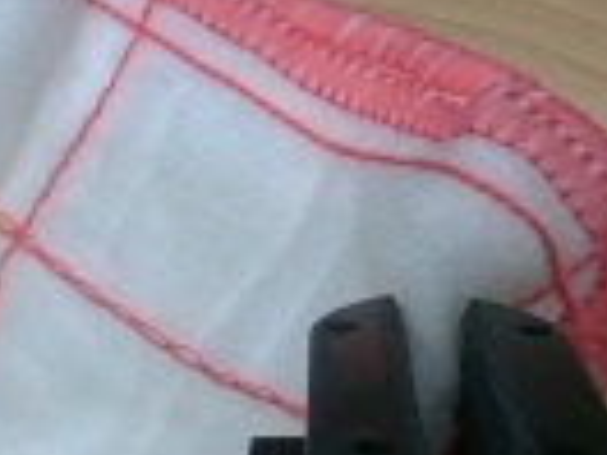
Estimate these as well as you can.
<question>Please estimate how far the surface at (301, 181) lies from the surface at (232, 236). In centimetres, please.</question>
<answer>1.0</answer>
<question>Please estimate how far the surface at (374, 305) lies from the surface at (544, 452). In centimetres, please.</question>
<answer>2.9</answer>
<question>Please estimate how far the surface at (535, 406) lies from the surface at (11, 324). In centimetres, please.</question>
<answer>7.0</answer>
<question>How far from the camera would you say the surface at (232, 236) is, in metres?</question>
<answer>0.115</answer>
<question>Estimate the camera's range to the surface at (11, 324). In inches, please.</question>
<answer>4.9</answer>
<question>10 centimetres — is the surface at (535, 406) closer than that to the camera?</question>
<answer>Yes</answer>
